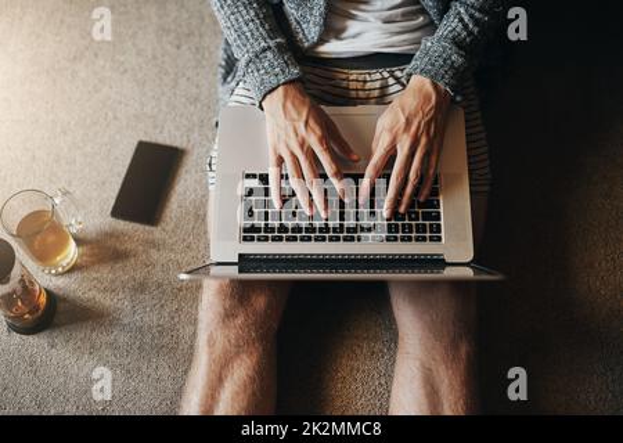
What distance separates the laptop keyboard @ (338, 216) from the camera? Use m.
The depth is 0.974 m.
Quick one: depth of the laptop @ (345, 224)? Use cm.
Approximately 97.0 cm.
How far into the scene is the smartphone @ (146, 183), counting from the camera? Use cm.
It's 126.9 cm away.
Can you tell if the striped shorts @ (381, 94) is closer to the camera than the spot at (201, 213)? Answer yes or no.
Yes.
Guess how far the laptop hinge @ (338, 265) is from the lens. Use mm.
Maybe 960 mm.
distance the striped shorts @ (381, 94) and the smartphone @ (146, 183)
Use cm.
Straight line: 46.2 cm.
